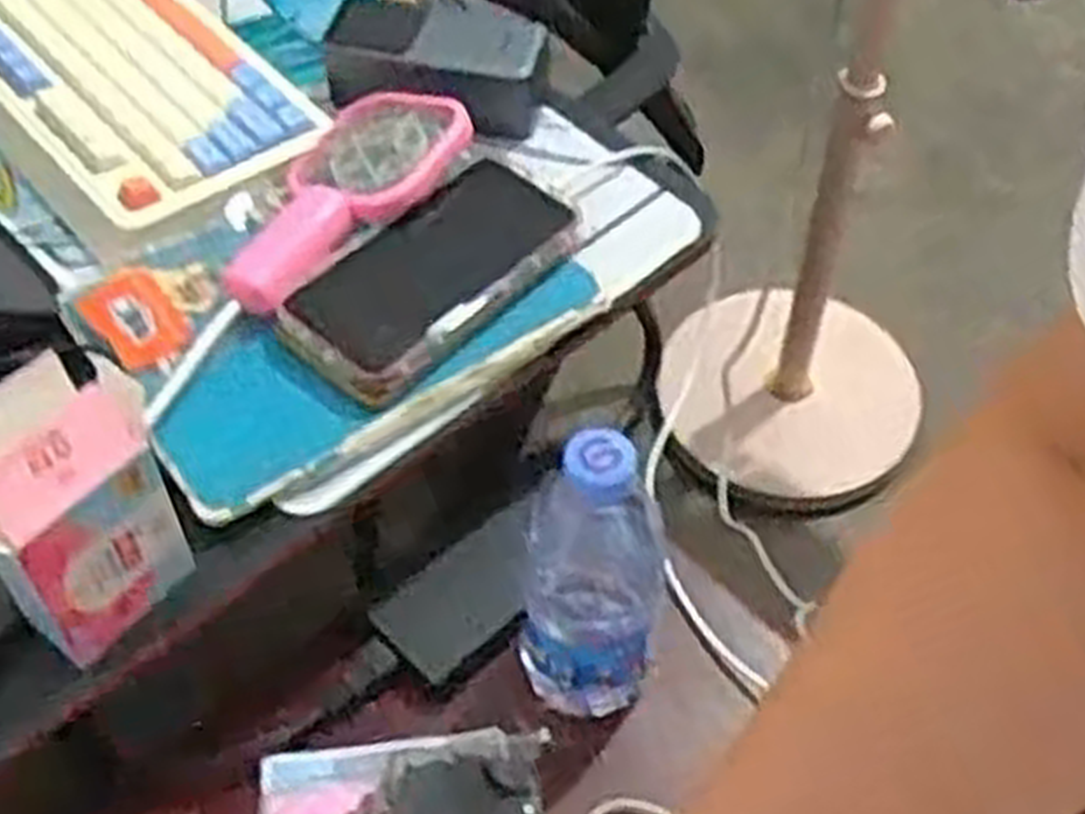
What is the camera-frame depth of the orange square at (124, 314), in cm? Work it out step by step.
Edges: (101, 279), (167, 368)
Real span across the line of sight ≈ 5.6 cm
Apparent span = √((167 − 101)² + (368 − 279)²) = 111 px
Focal length ≈ 1320 px
Distance from the camera = focal length × real span ÷ apparent span = 1320 × 5.6 ÷ 111 = 66.6 cm
